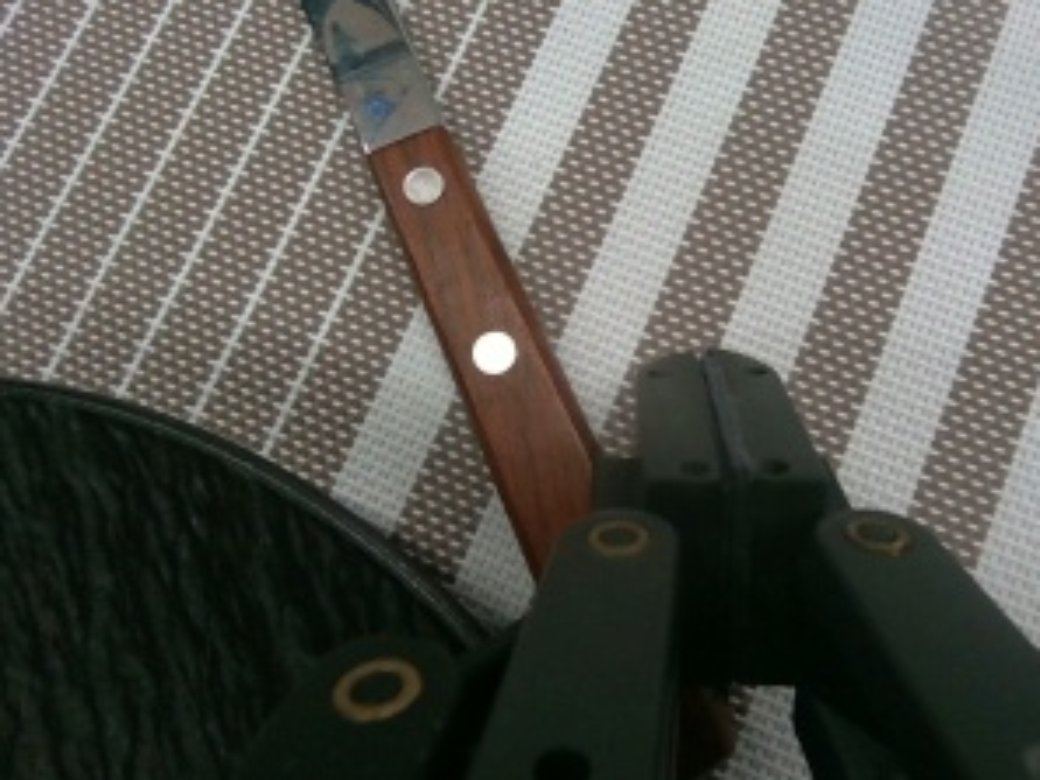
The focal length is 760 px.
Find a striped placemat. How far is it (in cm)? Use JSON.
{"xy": [975, 215], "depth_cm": 11.7}
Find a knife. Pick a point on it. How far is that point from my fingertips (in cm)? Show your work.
Where the fingertips would meet: pixel (689, 414), depth ≈ 11.2 cm
Knife: pixel (474, 309), depth ≈ 10.7 cm
Ahead = object depth − fingertip depth = 10.7 − 11.2 = -0.5 cm
Right of the fingertips ≈ -3.0 cm
Down from the fingertips ≈ -1.5 cm
Distance = √(ahead² + right² + down²) = √((-0.5)² + (-3.0)² + (-1.5)²) = 3.4 cm
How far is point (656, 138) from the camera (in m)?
0.122
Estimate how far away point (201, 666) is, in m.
0.095
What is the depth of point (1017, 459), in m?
0.111
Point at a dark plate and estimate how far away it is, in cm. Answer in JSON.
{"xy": [78, 564], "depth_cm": 9.6}
